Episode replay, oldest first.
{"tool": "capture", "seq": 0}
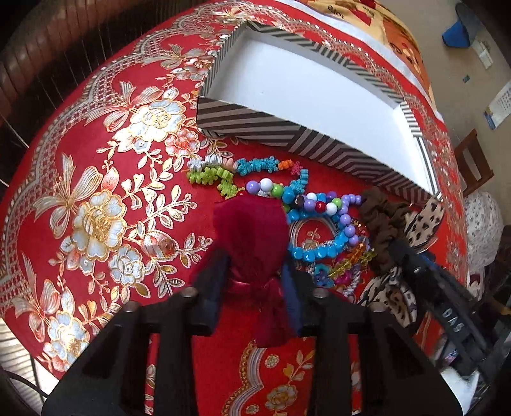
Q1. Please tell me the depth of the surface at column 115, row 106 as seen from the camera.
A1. 0.142 m

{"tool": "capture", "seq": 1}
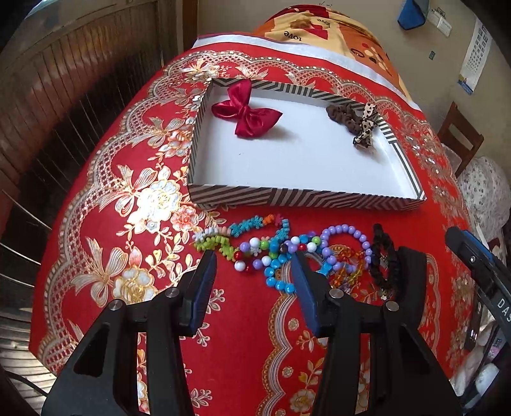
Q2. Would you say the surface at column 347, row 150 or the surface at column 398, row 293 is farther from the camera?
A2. the surface at column 347, row 150

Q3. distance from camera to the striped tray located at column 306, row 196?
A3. 0.192 m

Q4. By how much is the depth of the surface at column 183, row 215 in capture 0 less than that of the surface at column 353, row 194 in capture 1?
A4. 0.057 m

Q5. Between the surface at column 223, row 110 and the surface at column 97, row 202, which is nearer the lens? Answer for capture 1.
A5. the surface at column 97, row 202

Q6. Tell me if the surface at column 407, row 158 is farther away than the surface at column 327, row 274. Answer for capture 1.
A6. yes

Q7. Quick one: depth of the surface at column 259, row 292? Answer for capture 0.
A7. 0.110 m

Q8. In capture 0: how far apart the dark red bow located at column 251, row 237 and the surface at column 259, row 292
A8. 0.037 m

